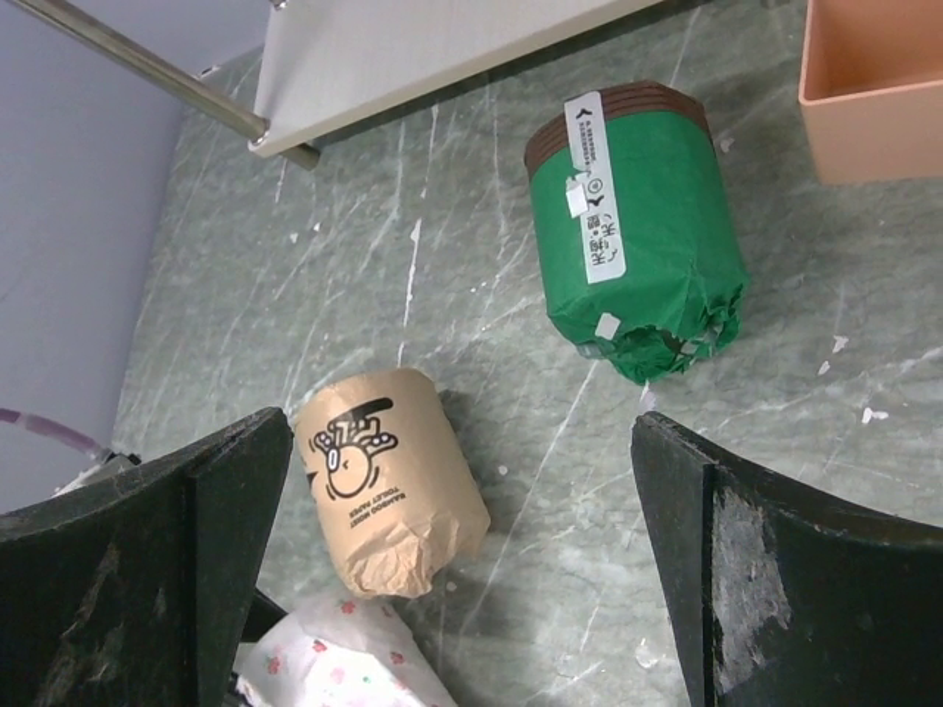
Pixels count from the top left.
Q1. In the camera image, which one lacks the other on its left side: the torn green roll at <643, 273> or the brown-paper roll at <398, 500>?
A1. the brown-paper roll

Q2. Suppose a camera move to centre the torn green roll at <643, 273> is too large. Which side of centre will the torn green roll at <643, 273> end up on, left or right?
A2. left

